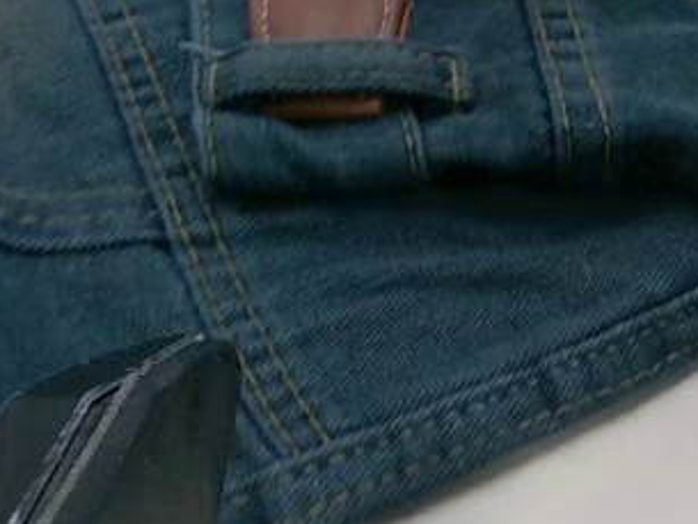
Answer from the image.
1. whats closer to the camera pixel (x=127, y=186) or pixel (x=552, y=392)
pixel (x=552, y=392)
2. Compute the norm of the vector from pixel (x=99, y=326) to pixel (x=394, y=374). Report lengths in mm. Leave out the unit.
46
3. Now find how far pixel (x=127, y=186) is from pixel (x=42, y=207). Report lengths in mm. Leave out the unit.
14
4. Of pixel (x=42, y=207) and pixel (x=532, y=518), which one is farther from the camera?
pixel (x=42, y=207)
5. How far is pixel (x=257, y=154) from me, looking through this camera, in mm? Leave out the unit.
159
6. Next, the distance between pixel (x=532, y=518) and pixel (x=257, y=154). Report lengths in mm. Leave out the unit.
76
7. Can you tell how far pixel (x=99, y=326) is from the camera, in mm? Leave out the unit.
147
